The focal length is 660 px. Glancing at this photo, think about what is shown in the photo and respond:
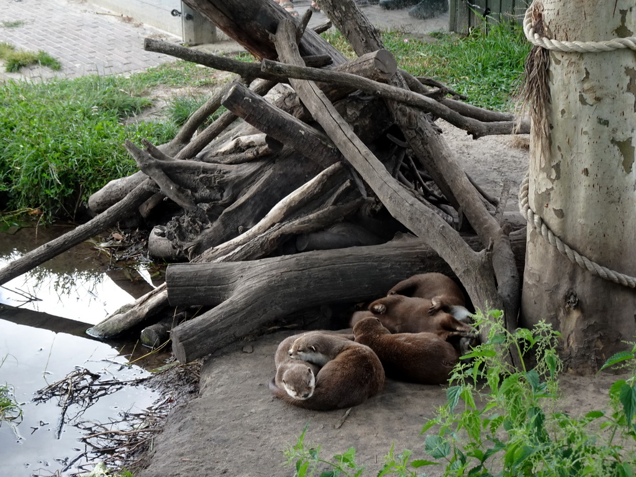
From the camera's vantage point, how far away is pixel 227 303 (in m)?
4.54

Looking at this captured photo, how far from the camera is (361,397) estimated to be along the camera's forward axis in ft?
12.0

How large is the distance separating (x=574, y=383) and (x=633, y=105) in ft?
5.06

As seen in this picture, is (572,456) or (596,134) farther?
(596,134)

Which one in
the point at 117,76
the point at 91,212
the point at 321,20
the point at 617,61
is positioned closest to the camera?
the point at 617,61

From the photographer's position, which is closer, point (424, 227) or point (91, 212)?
point (424, 227)

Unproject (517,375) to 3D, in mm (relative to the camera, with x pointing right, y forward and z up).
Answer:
(679, 2234, -467)

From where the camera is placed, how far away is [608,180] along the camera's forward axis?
11.3ft

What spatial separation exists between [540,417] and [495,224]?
2.70 meters

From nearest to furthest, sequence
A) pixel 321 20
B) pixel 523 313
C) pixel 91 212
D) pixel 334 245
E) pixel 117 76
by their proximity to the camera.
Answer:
pixel 523 313 → pixel 334 245 → pixel 91 212 → pixel 117 76 → pixel 321 20

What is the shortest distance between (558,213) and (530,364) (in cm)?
95

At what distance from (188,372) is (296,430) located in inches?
56.9

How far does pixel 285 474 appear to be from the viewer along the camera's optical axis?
3.07 metres

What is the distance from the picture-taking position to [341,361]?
12.2 ft

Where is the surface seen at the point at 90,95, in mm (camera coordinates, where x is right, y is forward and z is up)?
(-3166, 9117, 1983)

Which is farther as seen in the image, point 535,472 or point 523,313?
point 523,313

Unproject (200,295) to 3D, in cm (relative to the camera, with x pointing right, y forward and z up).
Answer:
(-87, 483, -42)

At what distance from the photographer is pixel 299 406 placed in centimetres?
369

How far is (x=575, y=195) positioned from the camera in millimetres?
3521

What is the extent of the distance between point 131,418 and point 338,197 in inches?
87.3

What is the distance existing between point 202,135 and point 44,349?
2419 mm

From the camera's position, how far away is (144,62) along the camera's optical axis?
11836 mm

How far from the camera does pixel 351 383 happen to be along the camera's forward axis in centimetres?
363
